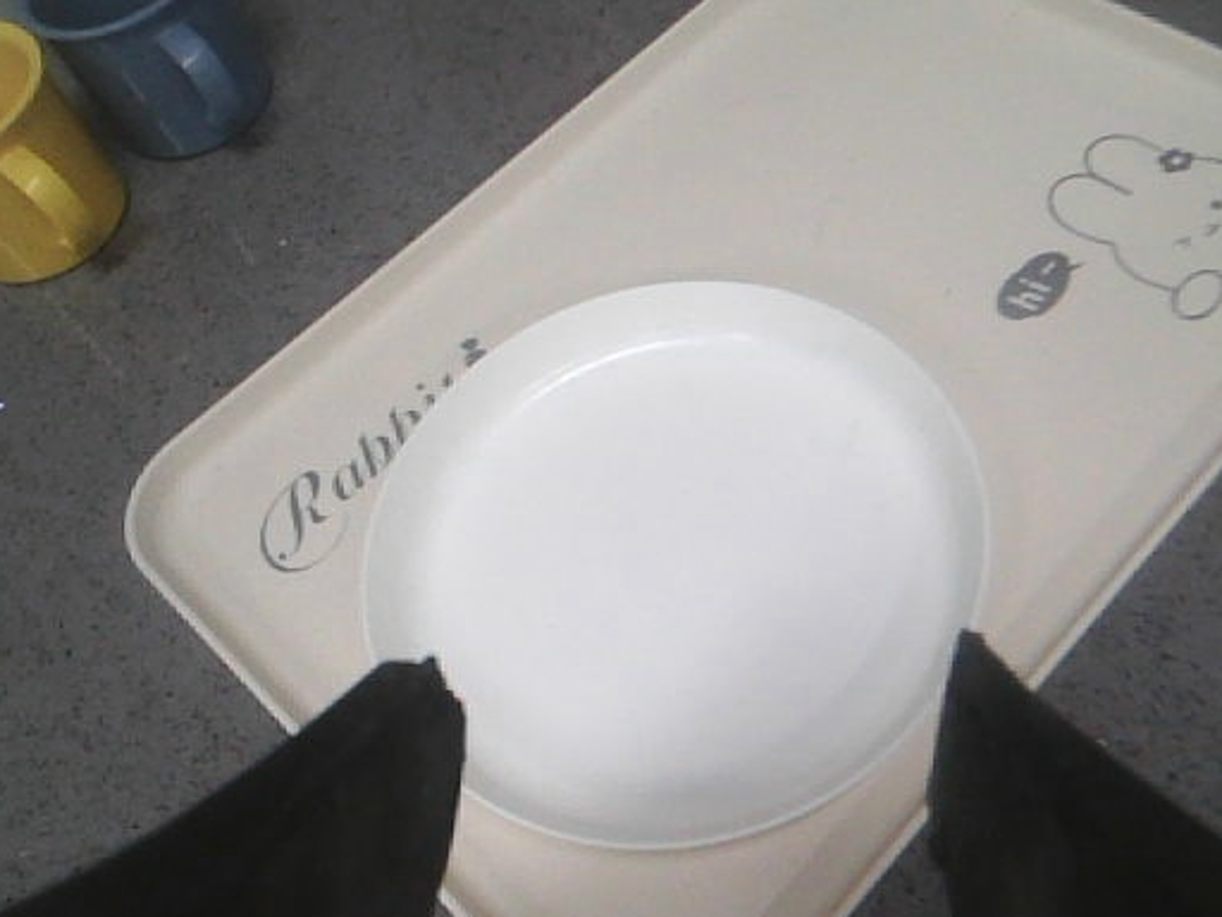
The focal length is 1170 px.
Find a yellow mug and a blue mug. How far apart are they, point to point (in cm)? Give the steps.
Yellow mug: pixel (29, 197), depth ≈ 41.5 cm
Blue mug: pixel (151, 32), depth ≈ 42.9 cm
Offset across the image ≈ 7.3 cm
Depth offset = 42.9 - 41.5 = 1.4 cm
Distance = √(offset across the image² + depth offset²) = √(7.3² + 1.4²) = 7.4 cm
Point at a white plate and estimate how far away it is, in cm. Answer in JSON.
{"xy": [681, 533], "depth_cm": 35.8}
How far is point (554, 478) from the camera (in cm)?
37.4
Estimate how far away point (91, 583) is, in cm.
38.6
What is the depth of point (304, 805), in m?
0.087
